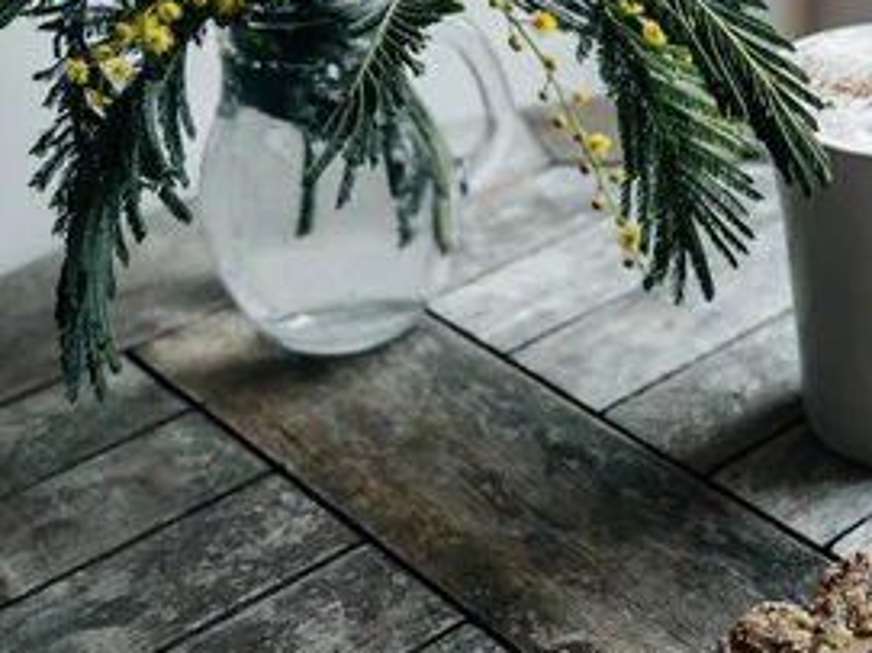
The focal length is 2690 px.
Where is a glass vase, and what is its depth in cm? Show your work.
Position in the image: (304, 210)
Edge pixels: (323, 355), (345, 1)
Span in the image = √((345 - 323)² + (355 - 1)²) = 355 px
Physical span ≈ 10.0 cm
Depth = focal length · physical span / span in the image = 2690 · 10.0 / 355 = 75.8 cm
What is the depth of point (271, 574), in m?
0.702
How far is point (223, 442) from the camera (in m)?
0.754
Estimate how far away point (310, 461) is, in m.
0.743
